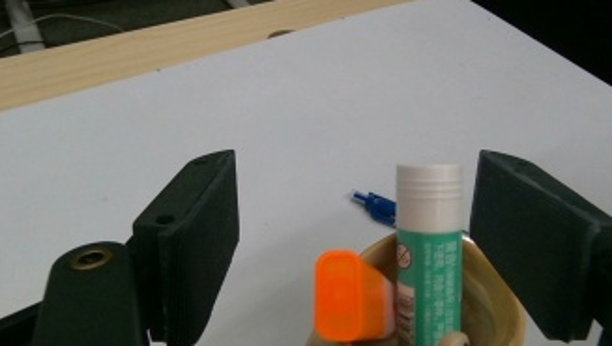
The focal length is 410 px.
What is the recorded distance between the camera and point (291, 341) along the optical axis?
0.212 metres

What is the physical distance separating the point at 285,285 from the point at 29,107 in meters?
0.229

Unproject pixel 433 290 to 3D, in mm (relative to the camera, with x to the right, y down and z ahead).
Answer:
(47, 44, 148)

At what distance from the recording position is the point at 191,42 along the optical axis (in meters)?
0.413

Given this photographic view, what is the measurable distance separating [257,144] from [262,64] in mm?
100

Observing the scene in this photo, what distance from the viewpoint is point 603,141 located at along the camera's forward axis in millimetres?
350

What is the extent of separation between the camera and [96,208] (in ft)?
0.831

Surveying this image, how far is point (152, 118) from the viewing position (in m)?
0.308

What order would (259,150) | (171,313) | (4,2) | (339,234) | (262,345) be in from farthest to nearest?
1. (4,2)
2. (259,150)
3. (339,234)
4. (262,345)
5. (171,313)

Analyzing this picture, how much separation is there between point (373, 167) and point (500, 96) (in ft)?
0.562

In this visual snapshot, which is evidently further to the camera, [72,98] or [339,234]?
[72,98]

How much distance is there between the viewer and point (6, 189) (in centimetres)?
25.6

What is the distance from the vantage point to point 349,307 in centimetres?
10.6

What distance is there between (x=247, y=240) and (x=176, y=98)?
142 millimetres

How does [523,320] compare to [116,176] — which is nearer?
[523,320]

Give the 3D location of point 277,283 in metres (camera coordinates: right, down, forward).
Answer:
(-0.016, 0.063, 0.232)

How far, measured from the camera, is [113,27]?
4.813 ft
